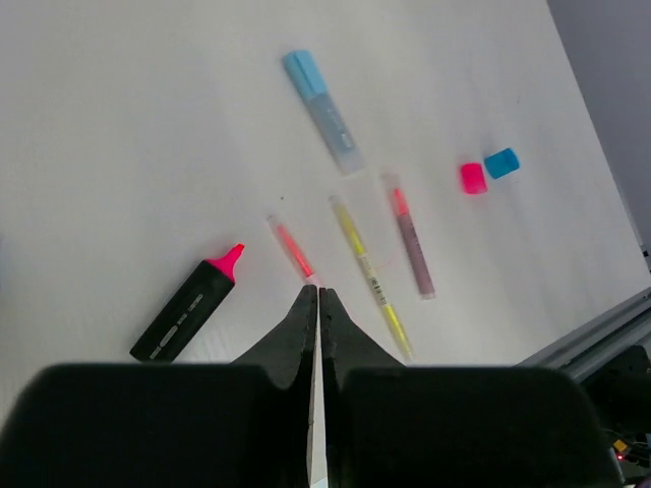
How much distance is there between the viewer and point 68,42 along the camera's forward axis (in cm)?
26.6

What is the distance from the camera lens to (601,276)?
517mm

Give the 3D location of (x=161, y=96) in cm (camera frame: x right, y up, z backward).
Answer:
(-12.1, 11.1, -28.8)

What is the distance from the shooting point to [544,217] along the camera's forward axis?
1.586 ft

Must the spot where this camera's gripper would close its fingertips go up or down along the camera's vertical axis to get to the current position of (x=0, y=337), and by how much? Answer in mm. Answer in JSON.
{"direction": "down", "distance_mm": 29}

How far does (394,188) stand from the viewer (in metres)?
0.38

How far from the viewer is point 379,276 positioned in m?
0.34

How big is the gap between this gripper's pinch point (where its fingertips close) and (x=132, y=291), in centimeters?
15.7

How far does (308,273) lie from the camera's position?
1.007 ft

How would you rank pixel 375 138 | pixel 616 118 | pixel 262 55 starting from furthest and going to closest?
pixel 616 118 → pixel 375 138 → pixel 262 55

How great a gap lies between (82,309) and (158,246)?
58 millimetres

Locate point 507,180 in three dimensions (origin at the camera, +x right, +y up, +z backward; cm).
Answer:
(21.2, 7.9, -46.4)

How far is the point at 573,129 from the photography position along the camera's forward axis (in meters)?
0.57

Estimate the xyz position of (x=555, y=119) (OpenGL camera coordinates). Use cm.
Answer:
(32.1, 18.0, -55.1)

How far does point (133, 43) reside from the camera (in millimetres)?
288

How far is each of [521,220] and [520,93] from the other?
0.616 feet

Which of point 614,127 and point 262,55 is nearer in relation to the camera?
point 262,55

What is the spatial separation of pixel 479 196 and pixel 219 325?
0.31m

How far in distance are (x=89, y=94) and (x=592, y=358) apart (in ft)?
1.88

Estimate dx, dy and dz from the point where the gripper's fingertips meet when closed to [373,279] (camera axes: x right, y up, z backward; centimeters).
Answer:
(4.1, -0.7, -18.5)

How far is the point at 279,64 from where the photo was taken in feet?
1.14

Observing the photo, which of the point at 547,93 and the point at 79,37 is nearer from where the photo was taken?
the point at 79,37

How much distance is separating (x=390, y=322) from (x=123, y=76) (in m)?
0.28

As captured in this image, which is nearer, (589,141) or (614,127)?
(589,141)

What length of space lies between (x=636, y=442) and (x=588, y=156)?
1.243 feet

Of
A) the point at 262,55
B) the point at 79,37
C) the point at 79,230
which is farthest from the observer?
the point at 262,55

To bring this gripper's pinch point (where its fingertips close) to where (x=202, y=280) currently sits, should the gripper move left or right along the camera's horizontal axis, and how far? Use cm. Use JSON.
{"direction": "left", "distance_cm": 7.9}
